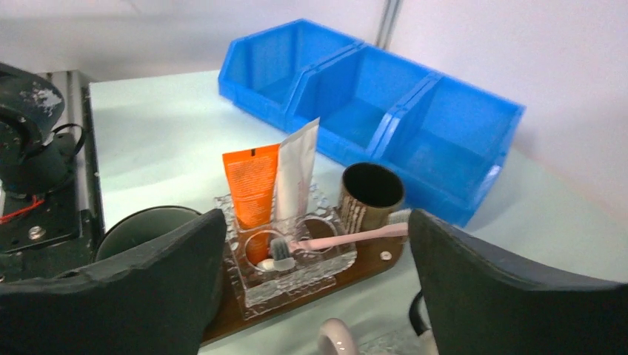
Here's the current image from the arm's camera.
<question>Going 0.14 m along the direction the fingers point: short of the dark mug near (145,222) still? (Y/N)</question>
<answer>N</answer>
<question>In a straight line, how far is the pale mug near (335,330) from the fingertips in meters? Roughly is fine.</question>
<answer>Roughly 0.14 m</answer>
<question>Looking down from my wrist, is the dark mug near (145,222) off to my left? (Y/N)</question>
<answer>Y</answer>
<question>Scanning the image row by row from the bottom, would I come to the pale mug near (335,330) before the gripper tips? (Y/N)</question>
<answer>Y</answer>
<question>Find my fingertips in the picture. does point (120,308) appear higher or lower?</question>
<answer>Lower</answer>
